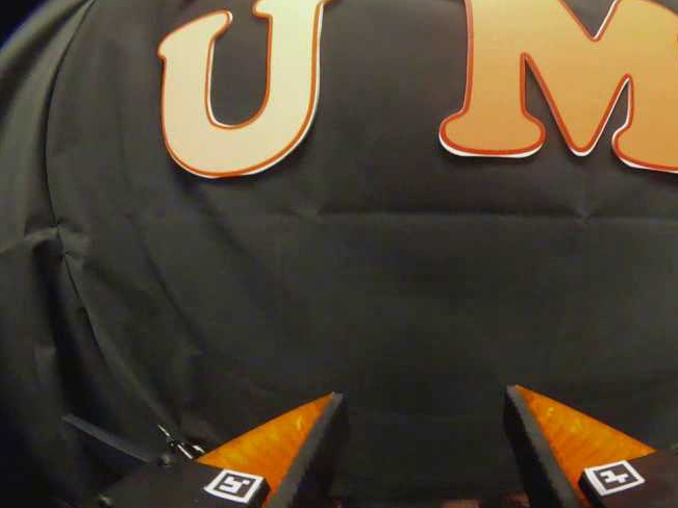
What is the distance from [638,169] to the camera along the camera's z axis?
28.6 centimetres

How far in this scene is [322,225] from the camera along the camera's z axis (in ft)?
1.446

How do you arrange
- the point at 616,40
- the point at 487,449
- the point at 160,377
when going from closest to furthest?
the point at 616,40
the point at 487,449
the point at 160,377

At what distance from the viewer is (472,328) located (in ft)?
1.412

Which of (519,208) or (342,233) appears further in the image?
(342,233)

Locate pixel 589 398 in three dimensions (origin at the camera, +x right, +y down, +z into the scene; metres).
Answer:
(0.416, 0.299, 0.409)

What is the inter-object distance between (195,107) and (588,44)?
0.556 m

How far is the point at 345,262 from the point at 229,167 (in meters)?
0.229

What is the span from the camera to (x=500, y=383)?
447 mm

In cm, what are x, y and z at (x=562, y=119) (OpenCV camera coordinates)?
(25.2, -19.0, 30.1)

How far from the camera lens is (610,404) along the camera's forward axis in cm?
40.0

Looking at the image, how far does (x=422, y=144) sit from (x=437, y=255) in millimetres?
160

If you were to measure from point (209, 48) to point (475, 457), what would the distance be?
0.964m

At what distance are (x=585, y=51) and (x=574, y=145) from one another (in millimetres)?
154

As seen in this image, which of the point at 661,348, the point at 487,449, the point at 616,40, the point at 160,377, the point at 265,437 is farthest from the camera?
the point at 160,377

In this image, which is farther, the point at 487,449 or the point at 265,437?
the point at 487,449

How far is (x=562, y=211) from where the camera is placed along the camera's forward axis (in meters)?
0.342

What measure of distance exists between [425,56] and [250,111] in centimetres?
24.1

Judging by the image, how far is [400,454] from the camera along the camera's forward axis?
0.565 metres

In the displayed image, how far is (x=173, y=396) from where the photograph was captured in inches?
26.23

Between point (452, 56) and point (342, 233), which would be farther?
point (342, 233)

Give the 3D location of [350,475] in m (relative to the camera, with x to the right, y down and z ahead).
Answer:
(-0.017, 0.613, 0.647)

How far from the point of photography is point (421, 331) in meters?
0.454
